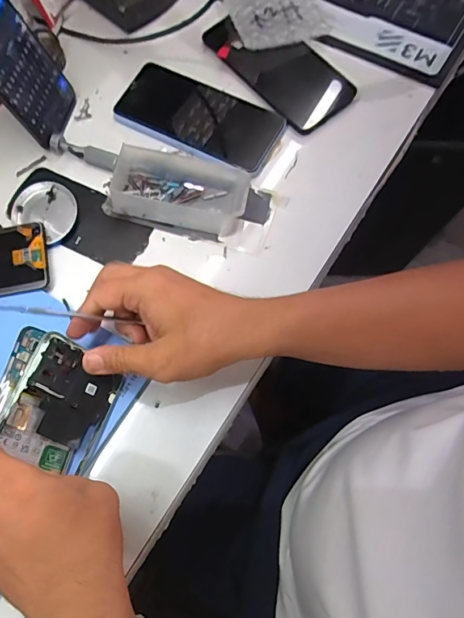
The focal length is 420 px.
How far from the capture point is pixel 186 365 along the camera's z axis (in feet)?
0.98

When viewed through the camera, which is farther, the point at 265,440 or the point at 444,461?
the point at 265,440

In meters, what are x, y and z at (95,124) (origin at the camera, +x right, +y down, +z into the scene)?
(-0.152, -0.189, 0.498)

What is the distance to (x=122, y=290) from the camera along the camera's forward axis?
0.31 m

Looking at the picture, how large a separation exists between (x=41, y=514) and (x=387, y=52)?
57.9 cm

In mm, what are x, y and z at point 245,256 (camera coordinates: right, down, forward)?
(9, -42, 430)

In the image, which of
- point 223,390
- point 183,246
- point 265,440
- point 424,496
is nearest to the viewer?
point 424,496

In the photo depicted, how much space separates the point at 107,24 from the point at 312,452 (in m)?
0.55

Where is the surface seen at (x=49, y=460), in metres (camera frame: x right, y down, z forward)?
(-0.146, 0.122, 0.306)

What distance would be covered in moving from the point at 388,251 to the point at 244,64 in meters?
0.79

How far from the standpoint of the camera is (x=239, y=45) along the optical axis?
20.90 inches

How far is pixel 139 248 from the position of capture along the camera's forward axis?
429 millimetres

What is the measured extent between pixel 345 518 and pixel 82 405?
0.23 metres

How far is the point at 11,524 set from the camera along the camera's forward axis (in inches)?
8.29

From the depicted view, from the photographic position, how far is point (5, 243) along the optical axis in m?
0.41

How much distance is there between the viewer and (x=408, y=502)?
30.1 centimetres

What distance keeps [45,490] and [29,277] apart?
0.23 metres

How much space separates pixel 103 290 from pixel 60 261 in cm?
12.5

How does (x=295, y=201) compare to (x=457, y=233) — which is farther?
(x=457, y=233)

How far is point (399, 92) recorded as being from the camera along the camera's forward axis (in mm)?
530

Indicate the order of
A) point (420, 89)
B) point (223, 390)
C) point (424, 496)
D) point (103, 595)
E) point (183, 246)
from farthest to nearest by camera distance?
point (420, 89) → point (183, 246) → point (223, 390) → point (424, 496) → point (103, 595)

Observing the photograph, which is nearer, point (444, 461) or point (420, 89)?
point (444, 461)

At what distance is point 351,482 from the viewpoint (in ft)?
1.16
